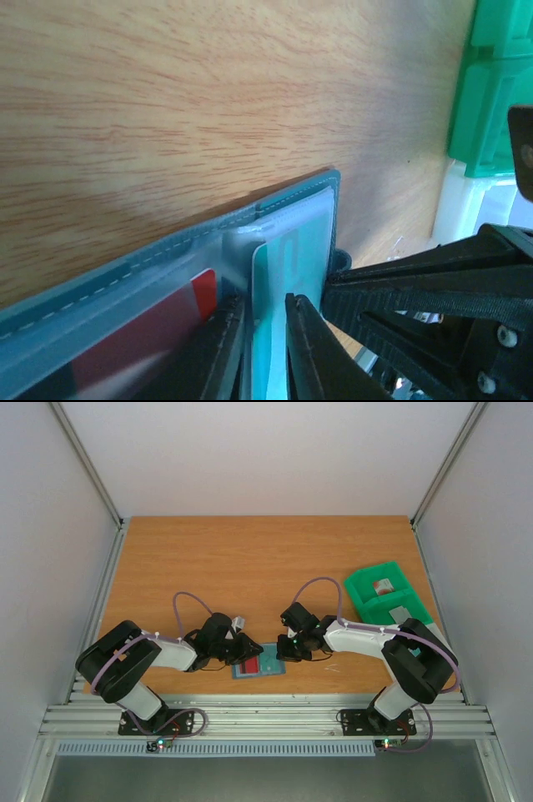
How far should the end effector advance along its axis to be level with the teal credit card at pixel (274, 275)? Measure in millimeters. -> Looks like 10 mm.
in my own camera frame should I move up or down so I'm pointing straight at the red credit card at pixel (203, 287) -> The answer is up.
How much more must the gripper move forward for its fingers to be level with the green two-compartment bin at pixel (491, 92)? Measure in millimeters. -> Estimated 255 mm.
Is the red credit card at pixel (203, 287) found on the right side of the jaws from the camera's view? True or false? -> false
